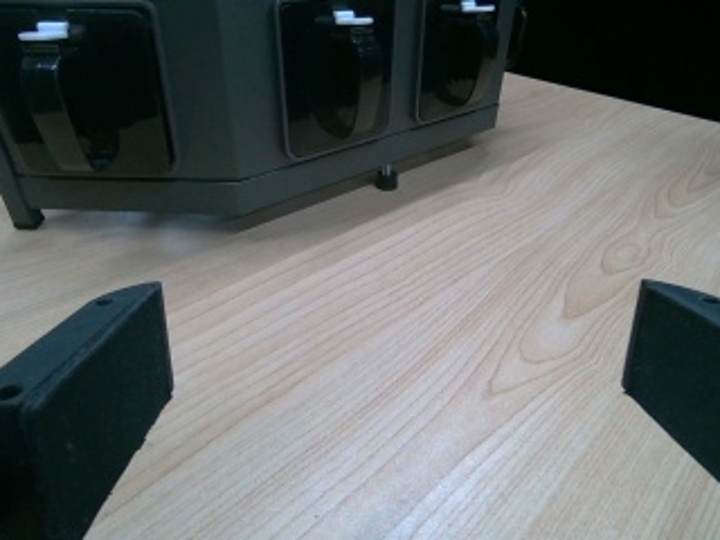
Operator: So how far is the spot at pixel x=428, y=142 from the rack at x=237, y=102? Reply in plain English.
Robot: roughly 6.0 inches
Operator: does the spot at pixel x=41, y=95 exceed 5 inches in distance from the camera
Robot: yes
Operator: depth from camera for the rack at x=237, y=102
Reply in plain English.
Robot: It's roughly 8.5 inches from the lens.
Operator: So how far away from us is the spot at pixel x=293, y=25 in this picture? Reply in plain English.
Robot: Somewhere near 8.5 inches.
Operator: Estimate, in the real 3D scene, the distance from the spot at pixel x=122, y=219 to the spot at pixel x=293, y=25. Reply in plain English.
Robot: Best guess: 5.7 inches.
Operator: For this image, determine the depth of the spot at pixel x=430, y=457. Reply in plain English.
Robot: About 6.3 inches from the camera.
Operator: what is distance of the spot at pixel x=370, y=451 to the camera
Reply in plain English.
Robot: Somewhere near 6.3 inches.
